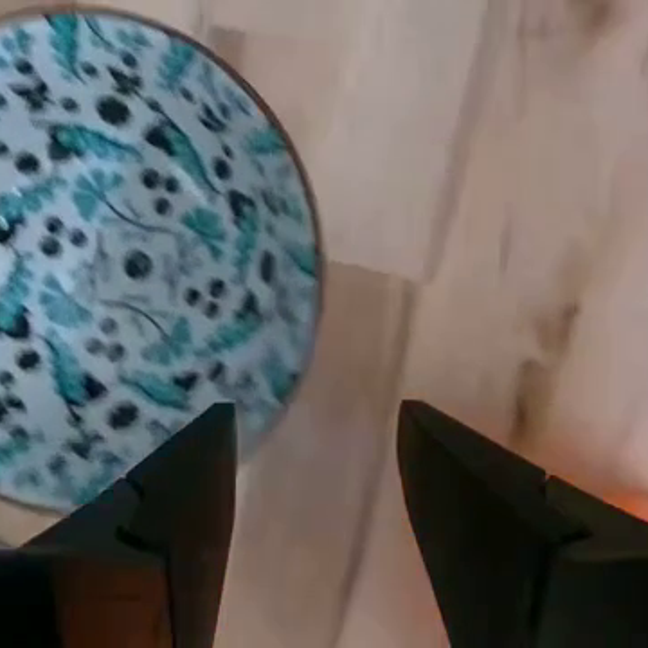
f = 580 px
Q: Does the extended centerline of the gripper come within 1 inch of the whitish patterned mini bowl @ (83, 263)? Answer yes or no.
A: No.
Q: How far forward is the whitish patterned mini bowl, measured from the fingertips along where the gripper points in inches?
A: 3.3
